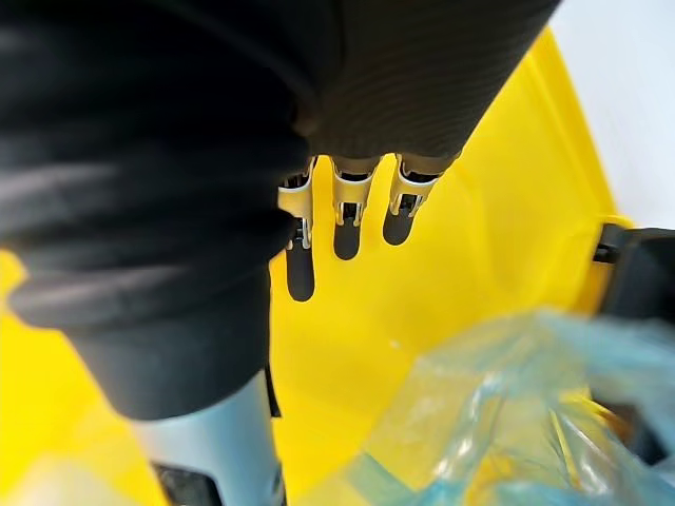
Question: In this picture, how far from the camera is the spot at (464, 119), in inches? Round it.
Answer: About 3 inches.

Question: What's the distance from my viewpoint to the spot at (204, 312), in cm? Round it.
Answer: About 5 centimetres.

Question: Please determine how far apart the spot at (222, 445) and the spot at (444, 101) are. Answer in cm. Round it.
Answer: About 8 centimetres.

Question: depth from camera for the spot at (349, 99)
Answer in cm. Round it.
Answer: About 6 centimetres.

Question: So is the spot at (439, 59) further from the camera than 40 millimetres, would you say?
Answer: Yes.

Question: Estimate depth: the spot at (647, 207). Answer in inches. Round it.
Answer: About 11 inches.

